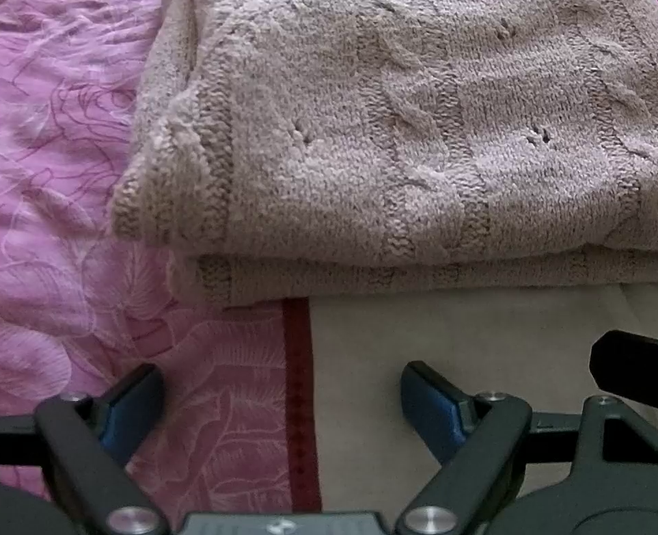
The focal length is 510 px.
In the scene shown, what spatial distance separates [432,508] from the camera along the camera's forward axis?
0.212ft

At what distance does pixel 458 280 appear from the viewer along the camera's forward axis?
15.8 centimetres

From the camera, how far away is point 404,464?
0.485ft

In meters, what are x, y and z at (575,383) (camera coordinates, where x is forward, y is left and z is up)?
(0.162, -0.088, -0.041)

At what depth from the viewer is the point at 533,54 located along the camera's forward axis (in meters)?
0.163

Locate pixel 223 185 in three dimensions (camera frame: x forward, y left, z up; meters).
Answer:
(0.119, 0.025, 0.020)

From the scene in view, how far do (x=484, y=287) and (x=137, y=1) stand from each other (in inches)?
9.06

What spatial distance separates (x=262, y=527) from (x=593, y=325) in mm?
156

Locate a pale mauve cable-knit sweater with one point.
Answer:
(411, 102)

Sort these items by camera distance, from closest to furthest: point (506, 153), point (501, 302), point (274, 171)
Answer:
point (274, 171), point (506, 153), point (501, 302)

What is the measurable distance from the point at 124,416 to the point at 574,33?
0.199 m

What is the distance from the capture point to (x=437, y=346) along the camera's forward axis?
0.166 metres

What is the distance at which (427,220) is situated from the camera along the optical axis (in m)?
0.136

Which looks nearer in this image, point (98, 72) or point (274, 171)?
point (274, 171)

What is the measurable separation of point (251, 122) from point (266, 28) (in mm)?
37

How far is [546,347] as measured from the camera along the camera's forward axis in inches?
6.59

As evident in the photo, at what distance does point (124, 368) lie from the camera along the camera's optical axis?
0.154 metres

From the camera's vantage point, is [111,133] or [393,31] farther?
[111,133]
